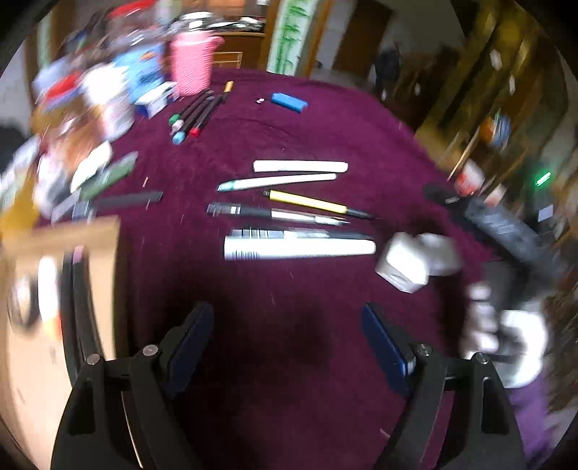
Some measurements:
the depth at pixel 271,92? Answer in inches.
16.3
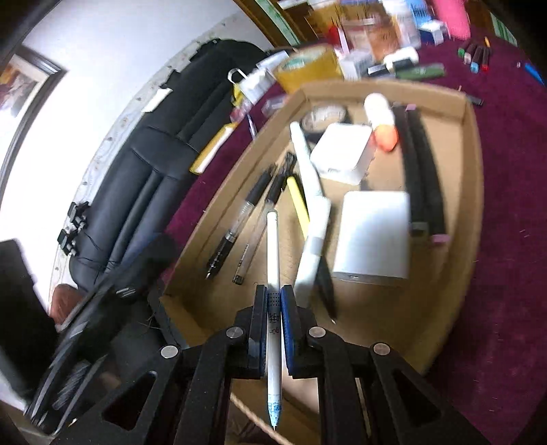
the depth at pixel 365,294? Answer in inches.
5.1
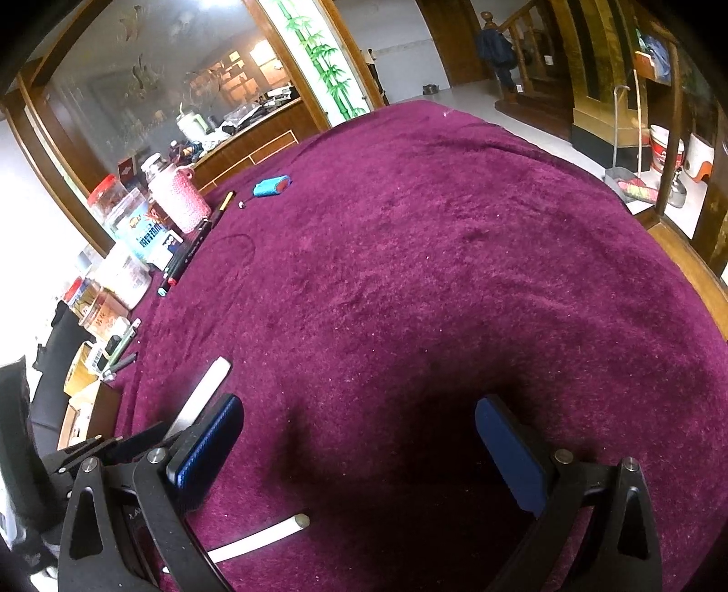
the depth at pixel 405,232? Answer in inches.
8.2
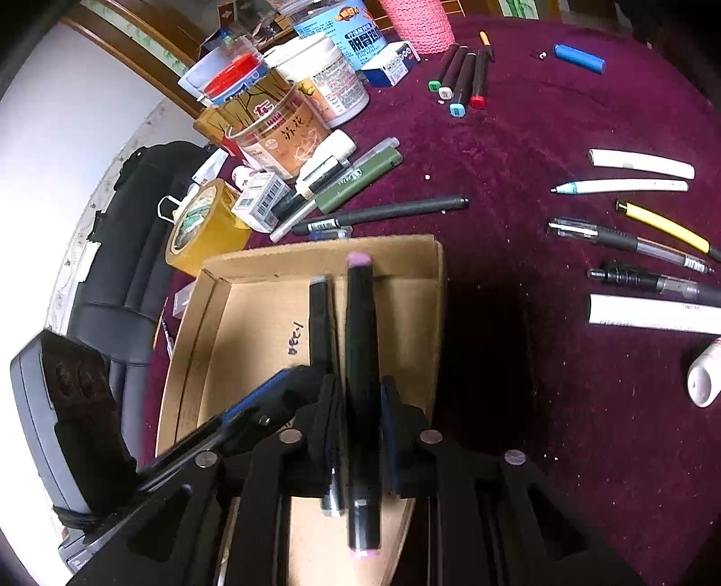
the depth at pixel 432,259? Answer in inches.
5.5
